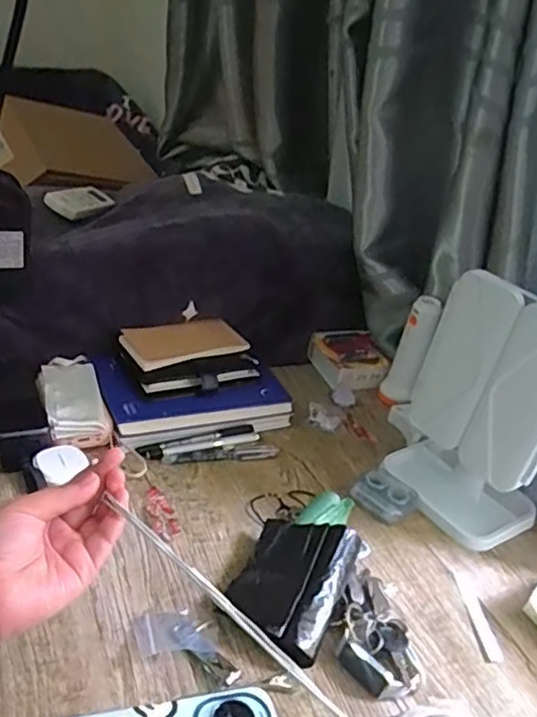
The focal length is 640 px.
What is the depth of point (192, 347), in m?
0.73
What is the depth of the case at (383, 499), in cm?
64.9
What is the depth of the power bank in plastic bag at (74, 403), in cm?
68.2
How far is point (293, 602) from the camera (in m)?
0.51
